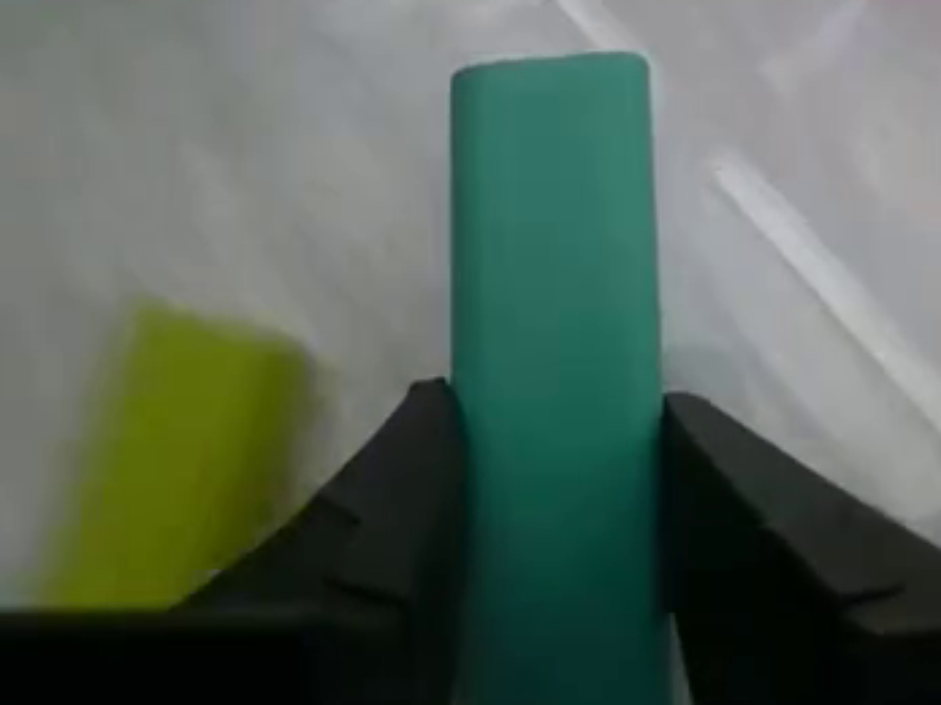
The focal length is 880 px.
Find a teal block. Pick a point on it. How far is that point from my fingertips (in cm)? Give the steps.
Where the fingertips would meet: at (556, 429), depth ≈ 10.9 cm
Teal block: at (559, 389), depth ≈ 9.2 cm
Forward = object depth − fingertip depth = 9.2 − 10.9 = -1.7 cm
Right of the fingertips ≈ -0.1 cm
Down from the fingertips ≈ -0.7 cm
Distance = √(forward² + right² + down²) = √((-1.7)² + (-0.1)² + (-0.7)²) = 1.8 cm
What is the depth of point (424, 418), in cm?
9.2
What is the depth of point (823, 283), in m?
0.119
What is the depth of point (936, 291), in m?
0.116
